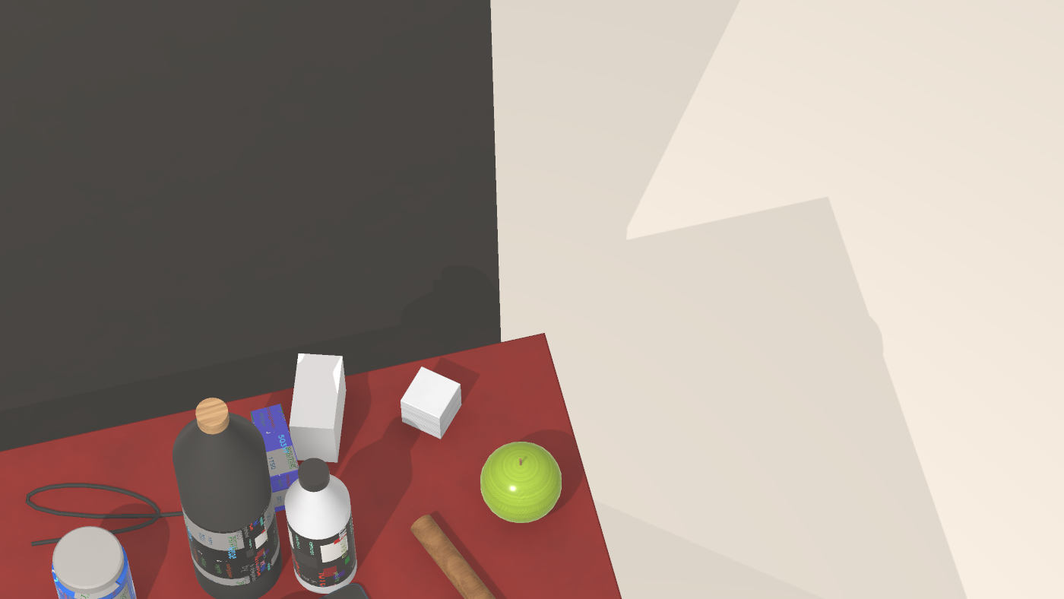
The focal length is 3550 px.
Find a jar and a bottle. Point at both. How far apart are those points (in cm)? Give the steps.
Jar: at (91, 566), depth ≈ 341.3 cm
Bottle: at (321, 528), depth ≈ 341.5 cm
Offset in the image plane ≈ 22.3 cm
Depth offset = 341.5 - 341.3 = 0.2 cm
Total distance = √(offset in the image plane² + depth offset²) = √(22.3² + 0.2²) = 22.3 cm
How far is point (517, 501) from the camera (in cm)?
351.6
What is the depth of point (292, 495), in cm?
341.3
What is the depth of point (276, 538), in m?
3.485
